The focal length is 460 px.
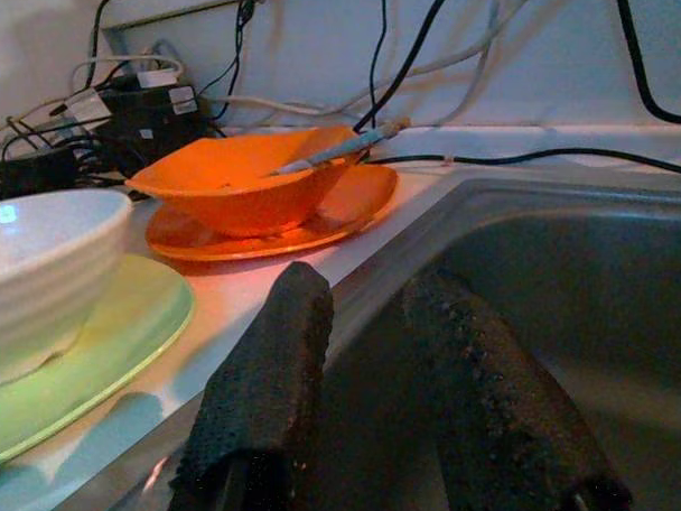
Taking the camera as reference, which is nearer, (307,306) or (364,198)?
(307,306)

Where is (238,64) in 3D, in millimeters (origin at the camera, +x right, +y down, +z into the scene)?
(-136, -253, 587)

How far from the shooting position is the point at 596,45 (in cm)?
35.5

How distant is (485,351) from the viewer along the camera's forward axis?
70 mm

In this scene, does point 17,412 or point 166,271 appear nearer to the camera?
point 17,412

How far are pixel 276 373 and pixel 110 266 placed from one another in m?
0.18

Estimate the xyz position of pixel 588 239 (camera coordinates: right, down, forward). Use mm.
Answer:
(184, -12, 330)

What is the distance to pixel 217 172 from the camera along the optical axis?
1.364 ft

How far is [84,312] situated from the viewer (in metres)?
0.21

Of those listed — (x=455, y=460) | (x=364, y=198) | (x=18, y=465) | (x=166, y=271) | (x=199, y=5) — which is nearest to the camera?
(x=455, y=460)

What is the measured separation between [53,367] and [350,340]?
15.0 centimetres

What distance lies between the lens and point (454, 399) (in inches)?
2.85

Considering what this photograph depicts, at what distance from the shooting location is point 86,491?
15.6 cm

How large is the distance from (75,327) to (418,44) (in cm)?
32.6

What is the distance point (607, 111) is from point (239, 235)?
325 mm

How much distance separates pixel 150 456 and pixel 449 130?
1.305ft

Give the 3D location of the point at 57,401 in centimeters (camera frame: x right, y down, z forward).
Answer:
(-12.8, 6.6, 20.1)

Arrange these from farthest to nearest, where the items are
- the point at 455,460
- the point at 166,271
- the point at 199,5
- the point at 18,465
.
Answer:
1. the point at 199,5
2. the point at 166,271
3. the point at 18,465
4. the point at 455,460

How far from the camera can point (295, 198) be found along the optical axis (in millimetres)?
310

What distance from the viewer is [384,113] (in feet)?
1.58

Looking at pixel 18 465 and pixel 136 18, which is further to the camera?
pixel 136 18

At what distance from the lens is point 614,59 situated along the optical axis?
0.35 meters

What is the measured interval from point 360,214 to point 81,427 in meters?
0.23
